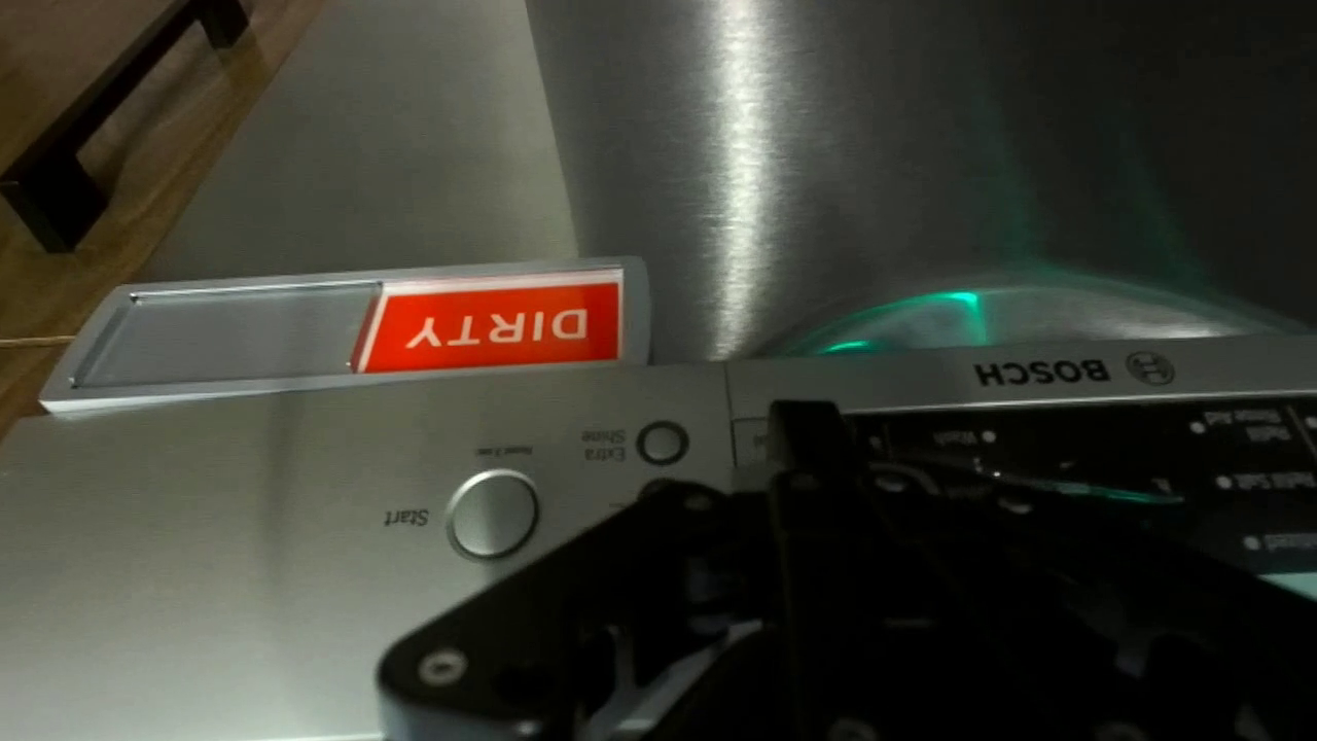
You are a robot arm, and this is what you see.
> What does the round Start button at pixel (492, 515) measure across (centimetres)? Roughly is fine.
roughly 2 cm
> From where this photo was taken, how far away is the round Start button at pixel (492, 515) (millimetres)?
roughly 182 mm
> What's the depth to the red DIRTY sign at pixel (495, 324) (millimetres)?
roughly 233 mm
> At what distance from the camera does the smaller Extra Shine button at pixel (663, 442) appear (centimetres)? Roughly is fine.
roughly 19 cm
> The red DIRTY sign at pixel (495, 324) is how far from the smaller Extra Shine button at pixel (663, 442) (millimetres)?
roughly 74 mm
